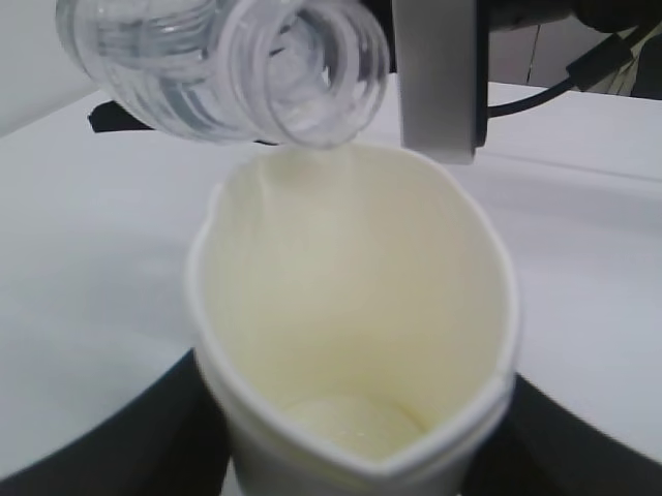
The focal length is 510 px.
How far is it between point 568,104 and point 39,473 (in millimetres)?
535

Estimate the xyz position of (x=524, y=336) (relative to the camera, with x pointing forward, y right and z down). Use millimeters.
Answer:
(255, 96, 52)

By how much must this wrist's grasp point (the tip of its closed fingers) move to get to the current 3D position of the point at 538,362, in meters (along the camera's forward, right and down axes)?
(0.121, 0.095, 0.030)

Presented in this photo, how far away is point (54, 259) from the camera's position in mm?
311

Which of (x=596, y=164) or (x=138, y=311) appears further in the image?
(x=596, y=164)

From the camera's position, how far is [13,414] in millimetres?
223

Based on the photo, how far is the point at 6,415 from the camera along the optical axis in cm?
22.3

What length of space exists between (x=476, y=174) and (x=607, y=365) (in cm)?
18.6

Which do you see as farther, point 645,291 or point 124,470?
point 645,291

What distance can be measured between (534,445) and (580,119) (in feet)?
1.537

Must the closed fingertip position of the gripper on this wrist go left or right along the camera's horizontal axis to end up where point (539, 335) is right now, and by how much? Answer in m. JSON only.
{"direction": "right", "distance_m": 0.102}

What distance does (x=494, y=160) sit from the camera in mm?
409

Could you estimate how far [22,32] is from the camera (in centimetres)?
47.9

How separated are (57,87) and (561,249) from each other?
0.502 meters

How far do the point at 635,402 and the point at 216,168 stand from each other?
311 millimetres

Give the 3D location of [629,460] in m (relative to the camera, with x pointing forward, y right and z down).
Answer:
(0.068, 0.039, 0.030)

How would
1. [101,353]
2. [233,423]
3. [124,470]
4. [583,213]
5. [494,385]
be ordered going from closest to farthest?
[124,470]
[494,385]
[233,423]
[101,353]
[583,213]

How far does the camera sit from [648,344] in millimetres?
249

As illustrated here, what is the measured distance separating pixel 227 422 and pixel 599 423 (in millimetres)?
177

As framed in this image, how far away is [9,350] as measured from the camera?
253mm

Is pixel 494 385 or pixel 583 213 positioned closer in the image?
pixel 494 385

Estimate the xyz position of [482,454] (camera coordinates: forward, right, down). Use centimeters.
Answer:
(9.0, 2.7, 3.9)

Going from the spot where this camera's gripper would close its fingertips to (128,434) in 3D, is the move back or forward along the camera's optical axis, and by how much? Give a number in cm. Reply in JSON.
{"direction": "back", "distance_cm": 4.4}

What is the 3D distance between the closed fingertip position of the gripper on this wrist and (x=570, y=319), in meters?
0.188

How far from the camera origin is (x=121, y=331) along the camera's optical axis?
0.862 ft

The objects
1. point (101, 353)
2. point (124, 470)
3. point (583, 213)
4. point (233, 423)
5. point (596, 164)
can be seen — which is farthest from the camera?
point (596, 164)

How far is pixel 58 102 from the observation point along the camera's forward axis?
0.535 metres
